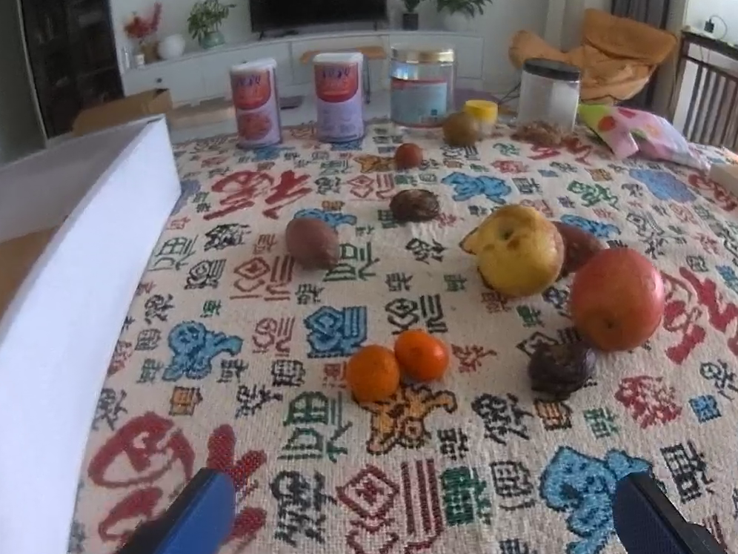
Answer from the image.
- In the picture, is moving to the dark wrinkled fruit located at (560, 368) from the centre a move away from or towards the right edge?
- towards
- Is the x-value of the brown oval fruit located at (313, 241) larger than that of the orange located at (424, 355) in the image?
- no
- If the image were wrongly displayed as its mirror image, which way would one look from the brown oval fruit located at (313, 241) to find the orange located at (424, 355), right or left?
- left
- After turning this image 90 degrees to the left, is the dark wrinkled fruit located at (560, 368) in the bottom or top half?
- top
